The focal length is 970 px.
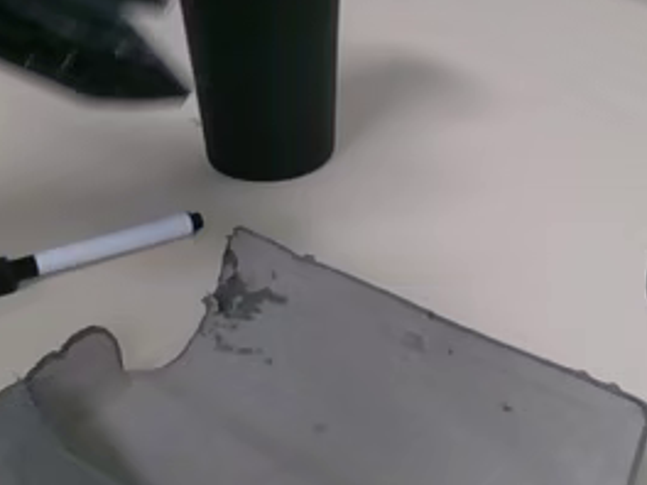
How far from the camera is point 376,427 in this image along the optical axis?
285mm

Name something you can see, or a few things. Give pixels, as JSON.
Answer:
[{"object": "cup", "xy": [256, 25]}]

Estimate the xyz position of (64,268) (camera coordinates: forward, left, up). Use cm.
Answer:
(36.8, 10.0, -1.0)

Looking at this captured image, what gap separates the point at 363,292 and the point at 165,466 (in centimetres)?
7.8

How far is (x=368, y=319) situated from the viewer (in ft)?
0.969

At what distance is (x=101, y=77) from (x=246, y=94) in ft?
0.332

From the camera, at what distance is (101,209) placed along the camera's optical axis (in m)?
0.411

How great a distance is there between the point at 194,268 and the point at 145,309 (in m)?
0.031

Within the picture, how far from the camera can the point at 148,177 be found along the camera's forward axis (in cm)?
43.5

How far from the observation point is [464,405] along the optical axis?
0.274 metres

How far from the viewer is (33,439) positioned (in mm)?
253

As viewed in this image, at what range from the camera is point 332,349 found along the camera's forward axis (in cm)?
30.4

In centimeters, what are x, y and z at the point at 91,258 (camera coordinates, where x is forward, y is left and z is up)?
(37.2, 9.1, -0.6)

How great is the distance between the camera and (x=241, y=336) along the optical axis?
318mm

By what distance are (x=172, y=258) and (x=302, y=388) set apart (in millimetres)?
100

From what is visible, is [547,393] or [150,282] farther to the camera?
[150,282]
